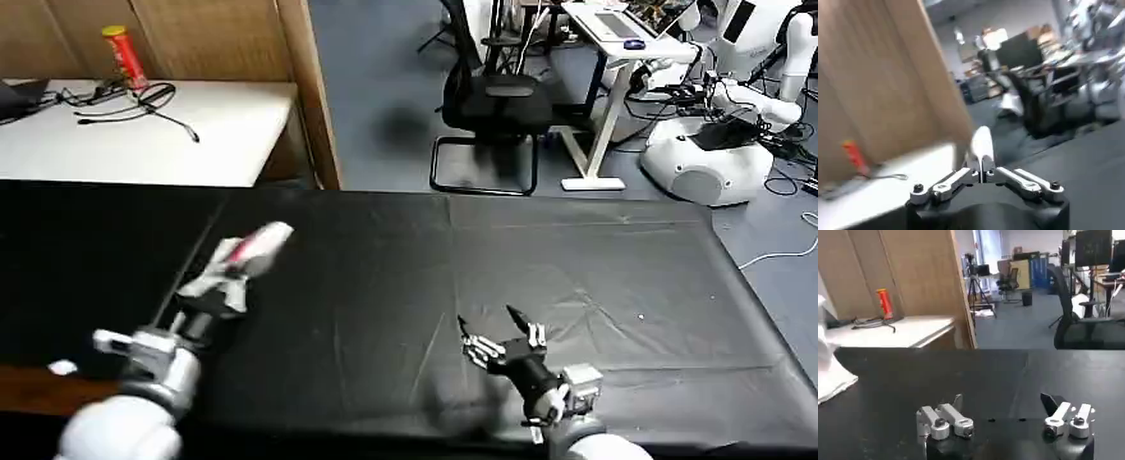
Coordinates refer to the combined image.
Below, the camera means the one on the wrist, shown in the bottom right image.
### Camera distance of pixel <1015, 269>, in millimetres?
6504 mm, roughly.

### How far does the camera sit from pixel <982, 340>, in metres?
Roughly 3.364 m.

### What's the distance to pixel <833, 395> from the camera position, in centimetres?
Close to 56.7 cm.

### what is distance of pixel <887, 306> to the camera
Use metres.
Somewhere near 1.579 m.

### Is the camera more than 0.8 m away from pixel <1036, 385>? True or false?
False

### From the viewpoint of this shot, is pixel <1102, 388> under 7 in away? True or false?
False

